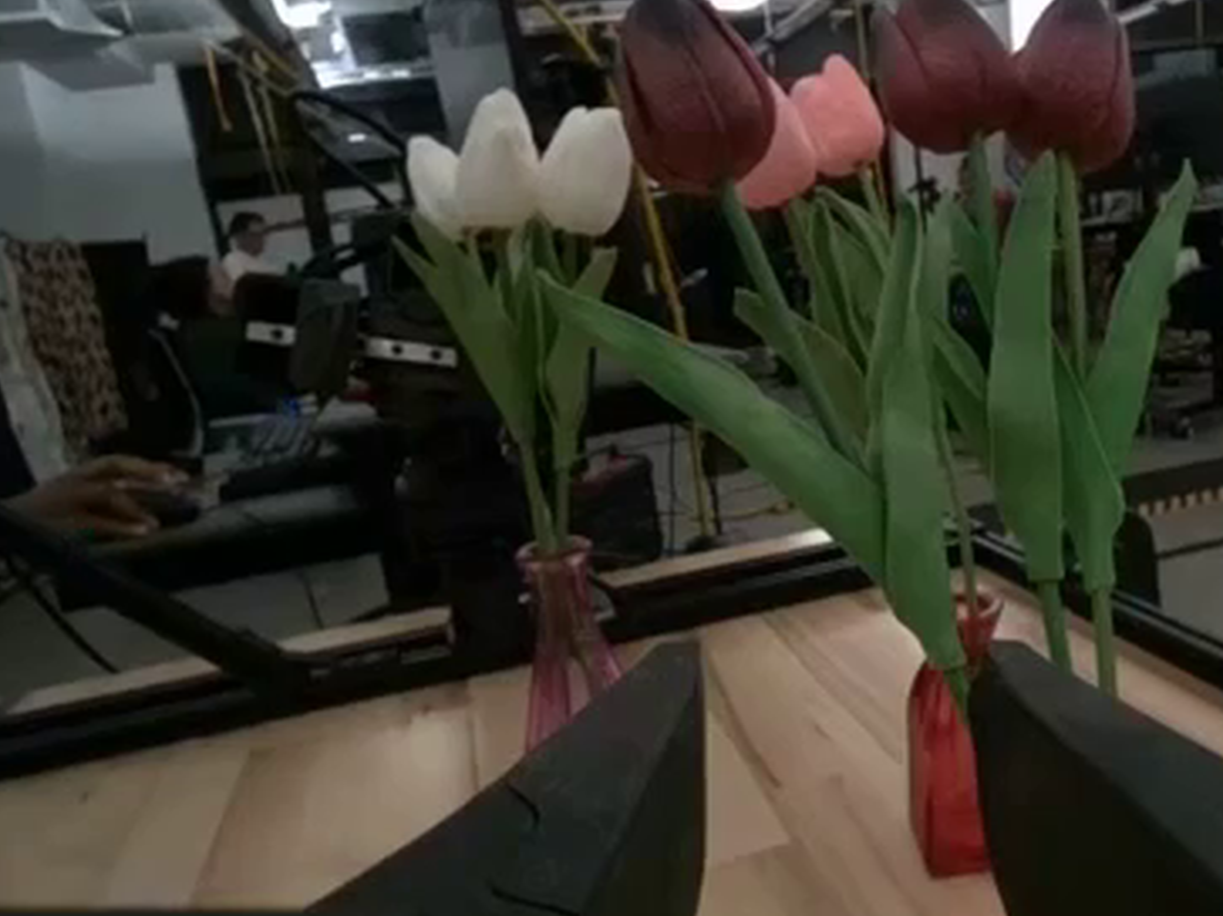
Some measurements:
Prompt: Which way should the camera pan to bring the green leaf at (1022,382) to the middle of the frame: right or left?
Response: right

Prompt: Which way could the purple vase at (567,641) slide in the image and risk hitting the green leaf, right or left?
Response: right

